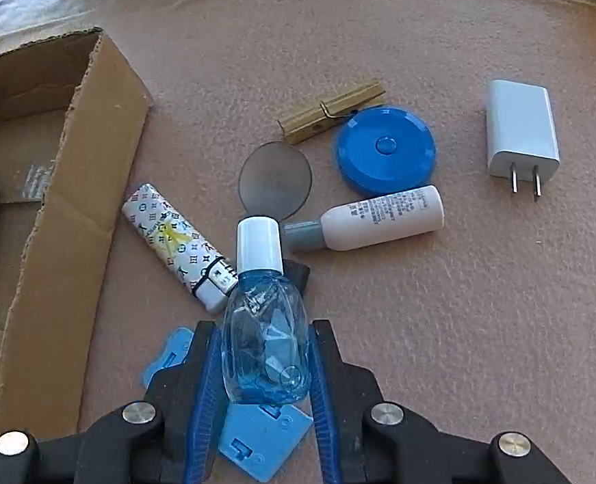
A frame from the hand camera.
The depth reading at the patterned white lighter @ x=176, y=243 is 20.1 cm.
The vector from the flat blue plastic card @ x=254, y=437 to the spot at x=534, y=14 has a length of 31.1 cm.
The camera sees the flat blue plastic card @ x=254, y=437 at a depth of 16.7 cm.
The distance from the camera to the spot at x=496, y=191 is 19.4 cm.
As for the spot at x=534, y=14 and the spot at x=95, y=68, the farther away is the spot at x=534, y=14.
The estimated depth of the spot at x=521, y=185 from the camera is 19.3 cm.
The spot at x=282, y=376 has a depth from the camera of 10.6 cm.
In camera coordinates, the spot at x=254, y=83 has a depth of 24.2 cm.
